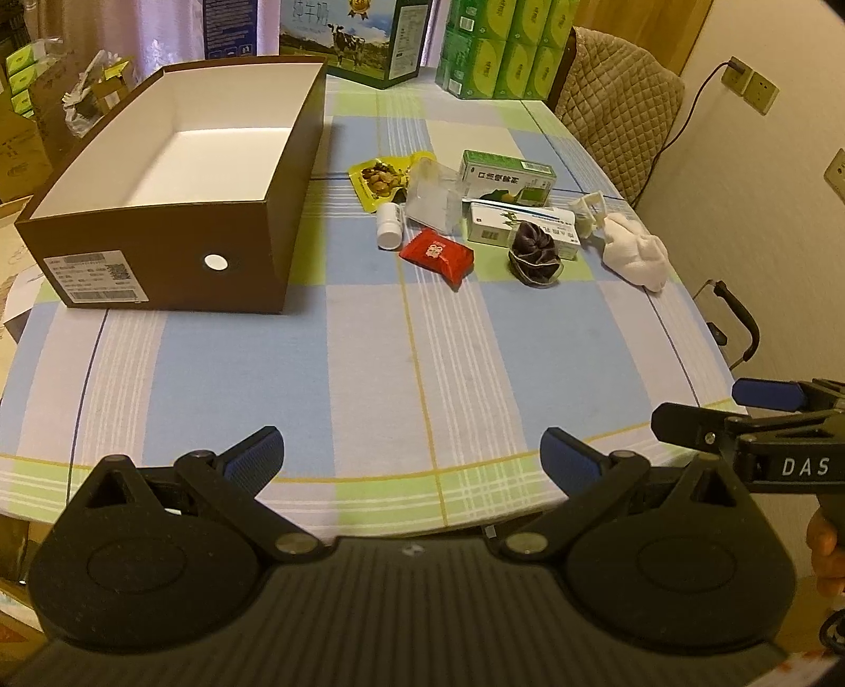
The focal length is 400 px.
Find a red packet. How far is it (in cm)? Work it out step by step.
Pixel: (429, 251)
Endpoints: (412, 239), (467, 271)
Apparent span = √((467 − 412)² + (271 − 239)²) = 64 px
Actual span ≈ 6.3 cm
Depth = focal length × actual span ÷ apparent span = 400 × 6.3 ÷ 64 = 39.4 cm
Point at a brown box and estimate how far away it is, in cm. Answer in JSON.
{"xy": [162, 194], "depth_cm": 38.4}
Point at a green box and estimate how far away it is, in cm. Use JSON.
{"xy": [517, 58], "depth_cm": 60.1}
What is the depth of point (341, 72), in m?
0.613
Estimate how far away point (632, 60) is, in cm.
67.9
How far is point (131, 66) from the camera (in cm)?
71.0
